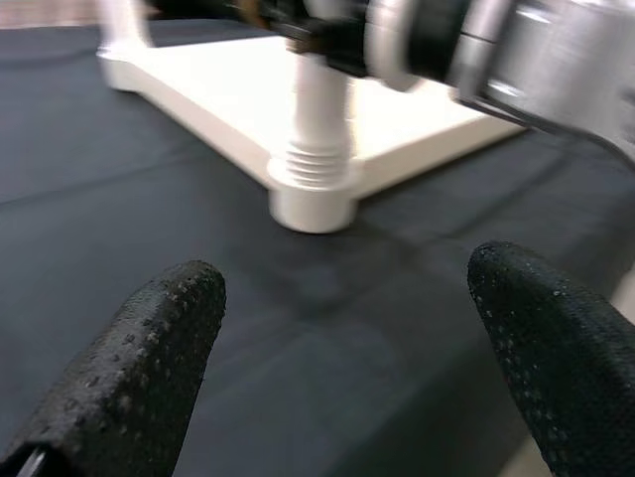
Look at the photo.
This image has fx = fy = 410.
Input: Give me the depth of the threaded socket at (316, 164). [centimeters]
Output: The camera is 25 cm from the threaded socket at (316, 164).
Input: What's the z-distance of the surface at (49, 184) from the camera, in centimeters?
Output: I'd say 30 cm.
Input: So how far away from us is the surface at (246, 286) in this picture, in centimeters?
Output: Estimated at 23 cm.
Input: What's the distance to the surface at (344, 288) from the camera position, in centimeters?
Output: Somewhere near 24 cm.
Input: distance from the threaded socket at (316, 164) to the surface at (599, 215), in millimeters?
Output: Roughly 241 mm in a straight line.
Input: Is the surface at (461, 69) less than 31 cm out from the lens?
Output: Yes
